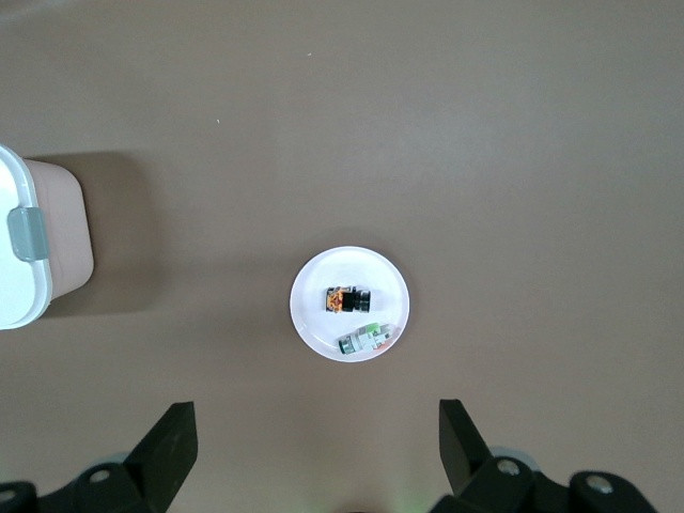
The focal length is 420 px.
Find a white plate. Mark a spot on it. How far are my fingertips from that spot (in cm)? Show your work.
Where the fingertips would meet: pixel (317, 408), depth ≈ 16.4 cm
White plate: pixel (359, 267), depth ≈ 64.1 cm
Ahead = object depth − fingertip depth = 64.1 − 16.4 = 47.7 cm
Right of the fingertips ≈ 3.5 cm
Down from the fingertips ≈ -4.5 cm
Straight-line distance = √(ahead² + right² + down²) = √(47.7² + 3.5² + (-4.5)²) = 48.0 cm
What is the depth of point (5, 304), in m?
0.517
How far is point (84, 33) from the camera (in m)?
0.609
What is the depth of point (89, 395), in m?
0.704
